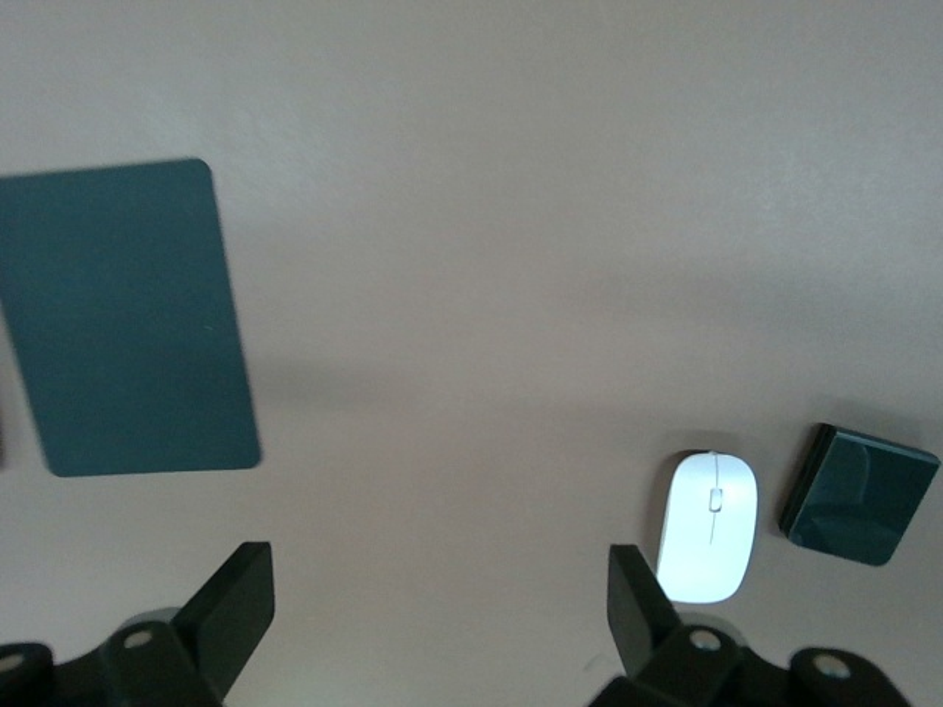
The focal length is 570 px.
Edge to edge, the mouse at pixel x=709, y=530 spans 0.058 m.
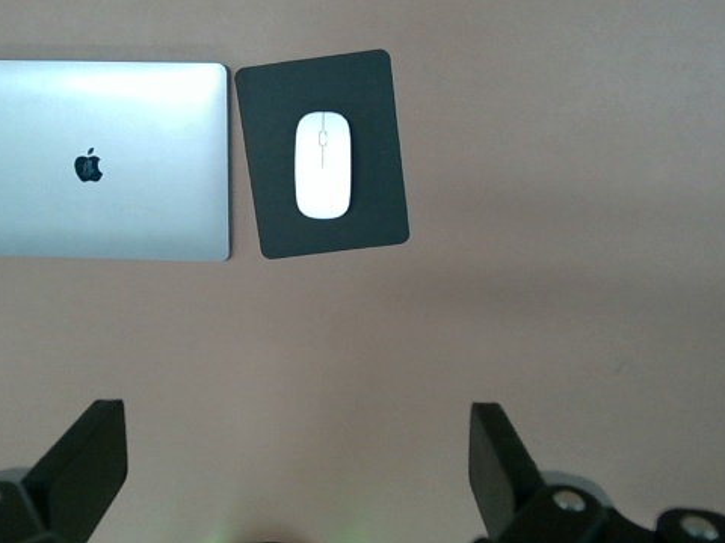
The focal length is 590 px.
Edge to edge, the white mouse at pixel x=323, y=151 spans 0.058 m.
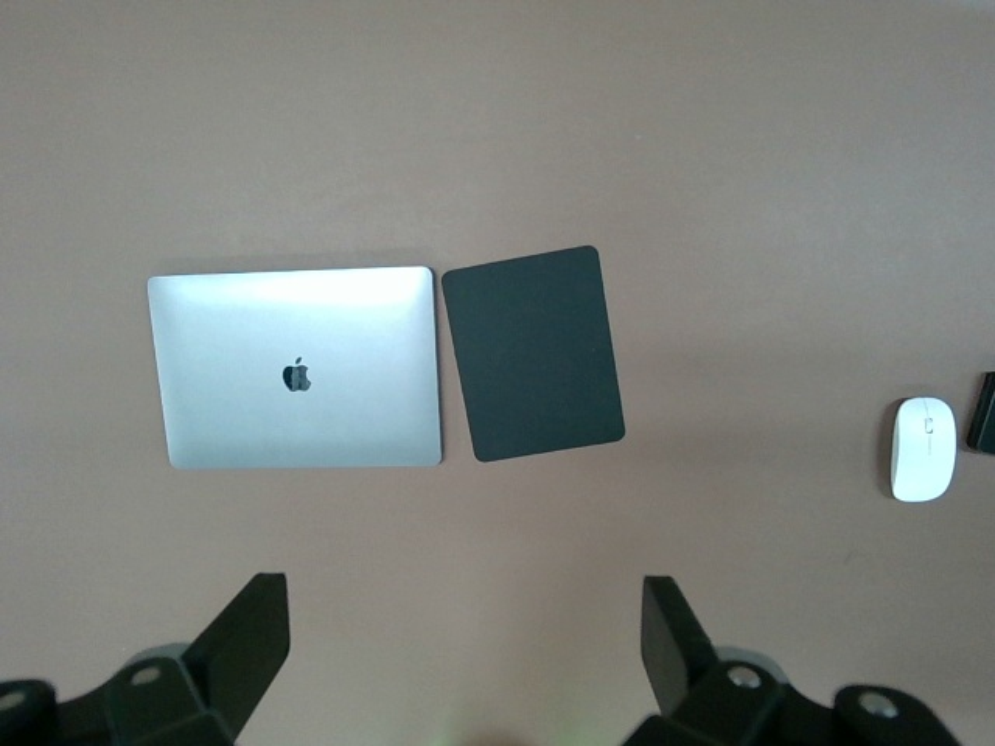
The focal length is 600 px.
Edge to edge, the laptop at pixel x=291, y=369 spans 0.209 m.
